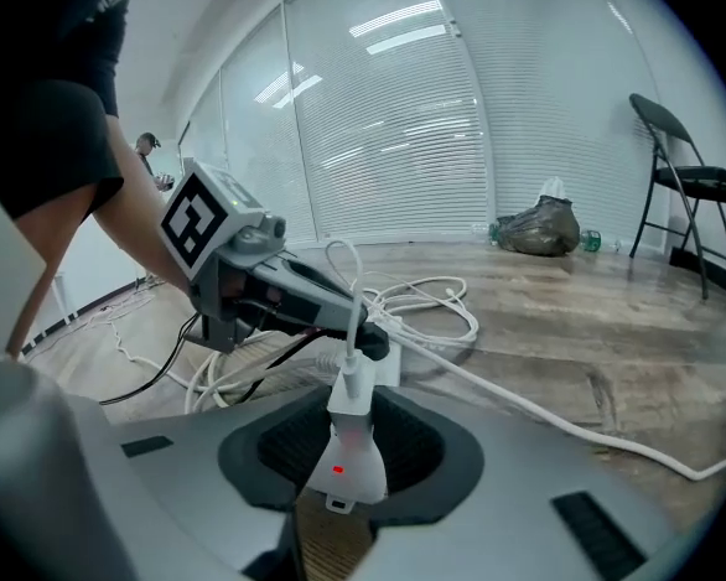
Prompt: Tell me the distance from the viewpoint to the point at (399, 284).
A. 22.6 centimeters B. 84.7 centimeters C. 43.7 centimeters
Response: C

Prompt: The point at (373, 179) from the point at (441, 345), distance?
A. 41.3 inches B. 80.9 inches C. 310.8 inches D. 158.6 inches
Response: A

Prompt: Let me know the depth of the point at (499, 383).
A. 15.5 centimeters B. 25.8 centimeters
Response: A

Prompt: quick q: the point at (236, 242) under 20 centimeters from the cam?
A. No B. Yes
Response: B

